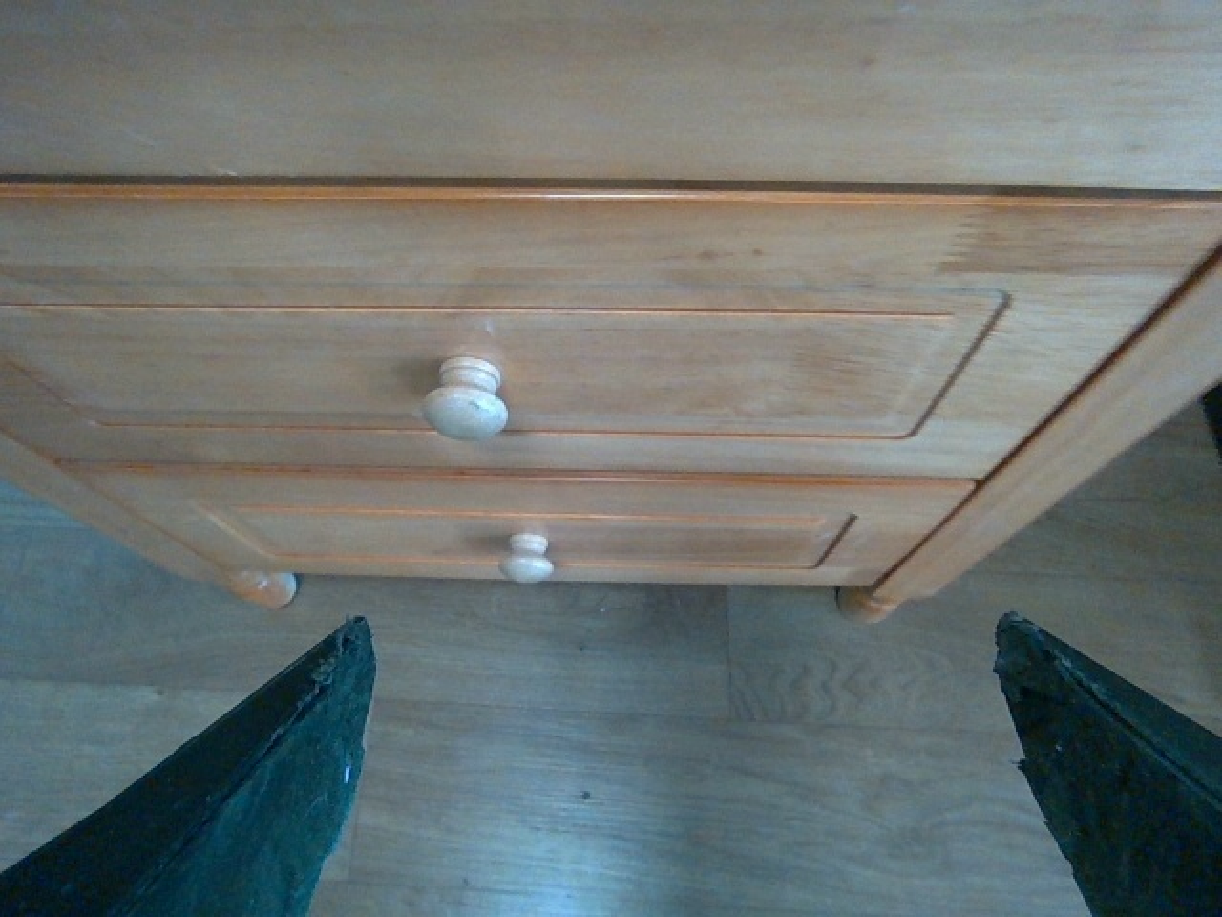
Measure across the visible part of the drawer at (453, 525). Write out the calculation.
True size ≈ 36.6 cm
Endpoints: (154, 520), (924, 533)
Apparent size = √((924 - 154)² + (533 - 520)²) = 770 px
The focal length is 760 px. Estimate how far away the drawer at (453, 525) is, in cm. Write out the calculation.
Distance = focal length · true size / apparent size = 760 · 36.6 / 770 = 36.1 cm
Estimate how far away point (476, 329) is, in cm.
21.1
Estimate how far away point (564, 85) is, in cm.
14.1
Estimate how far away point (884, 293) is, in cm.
19.3
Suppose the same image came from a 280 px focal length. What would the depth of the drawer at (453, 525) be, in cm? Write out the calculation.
Distance = focal length · true size / apparent size = 280 · 36.6 / 770 = 13.3 cm
